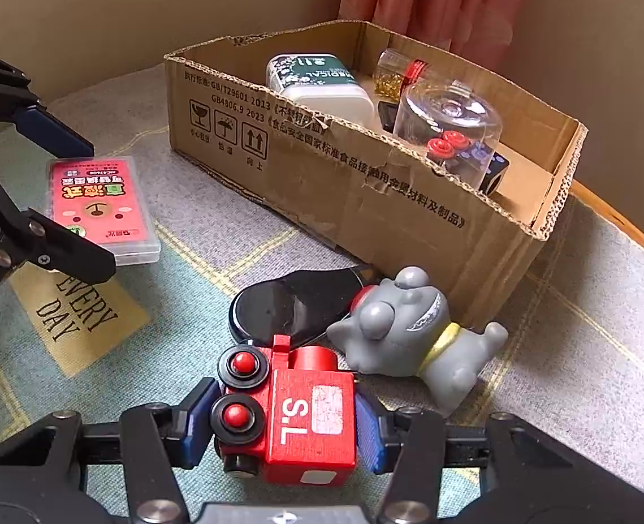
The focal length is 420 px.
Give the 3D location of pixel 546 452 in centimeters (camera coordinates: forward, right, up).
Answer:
(7.4, 4.9, -3.9)

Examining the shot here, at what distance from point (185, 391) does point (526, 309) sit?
209mm

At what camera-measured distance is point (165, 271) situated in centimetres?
22.1

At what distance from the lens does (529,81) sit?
101.8 cm

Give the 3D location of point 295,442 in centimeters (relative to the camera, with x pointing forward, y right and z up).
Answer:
(11.1, -0.7, -5.1)

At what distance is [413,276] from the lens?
0.19m

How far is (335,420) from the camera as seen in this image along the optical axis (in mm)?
117

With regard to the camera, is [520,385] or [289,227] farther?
[289,227]

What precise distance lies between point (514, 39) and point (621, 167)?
462 mm

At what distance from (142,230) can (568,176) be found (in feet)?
0.78

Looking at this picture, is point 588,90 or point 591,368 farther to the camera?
point 588,90

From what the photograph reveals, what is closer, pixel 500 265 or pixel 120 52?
pixel 500 265

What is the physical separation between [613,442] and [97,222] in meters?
0.31

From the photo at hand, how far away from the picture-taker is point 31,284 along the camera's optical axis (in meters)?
0.20

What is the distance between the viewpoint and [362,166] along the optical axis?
0.665 ft

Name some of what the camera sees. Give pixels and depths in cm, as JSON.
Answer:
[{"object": "red toy train", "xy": [299, 422], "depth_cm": 11.5}]

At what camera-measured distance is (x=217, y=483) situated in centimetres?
15.1

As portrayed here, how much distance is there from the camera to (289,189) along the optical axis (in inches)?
9.59
